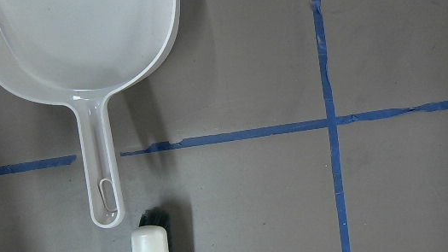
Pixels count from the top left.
Is the breadth of the handle located at 107,206 smaller than 0.06 m?
=> Yes.
longest dimension the handle located at 107,206
=> 0.131 m.
